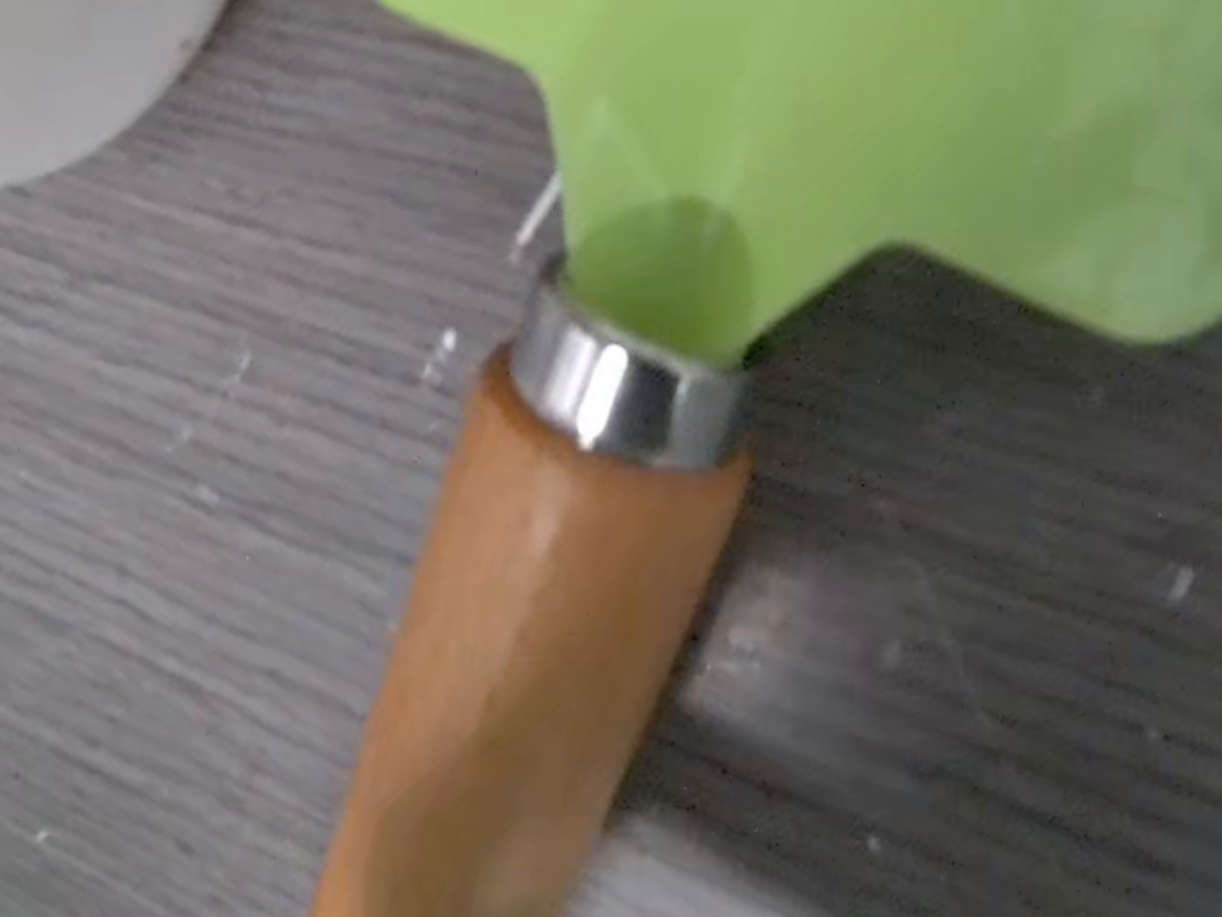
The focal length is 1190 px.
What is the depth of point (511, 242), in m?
0.11
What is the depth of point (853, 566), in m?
0.10
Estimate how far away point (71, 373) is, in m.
0.14
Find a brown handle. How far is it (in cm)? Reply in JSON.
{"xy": [568, 559], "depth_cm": 8.9}
